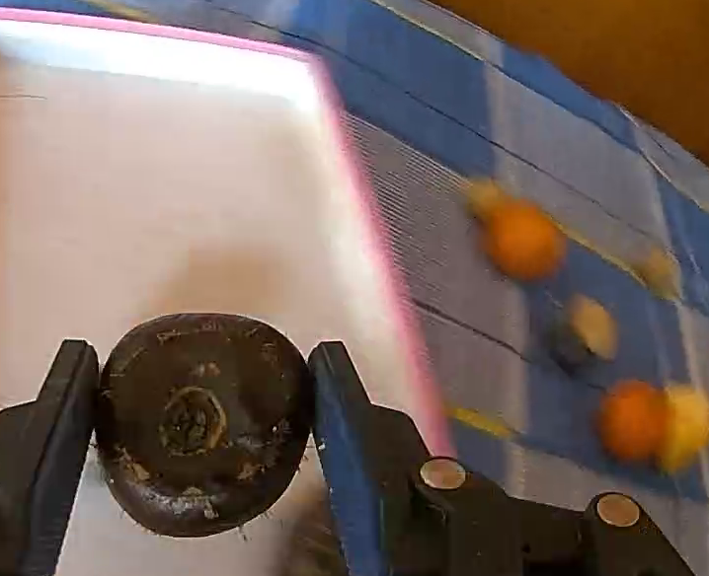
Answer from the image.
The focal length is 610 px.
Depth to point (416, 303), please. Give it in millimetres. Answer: around 281 millimetres
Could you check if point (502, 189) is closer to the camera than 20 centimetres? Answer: no
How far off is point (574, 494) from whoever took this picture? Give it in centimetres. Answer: around 26.9 centimetres
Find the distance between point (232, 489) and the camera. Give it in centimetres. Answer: around 10.0 centimetres
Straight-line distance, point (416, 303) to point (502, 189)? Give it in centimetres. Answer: around 10.0 centimetres
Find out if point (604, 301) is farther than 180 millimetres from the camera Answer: yes
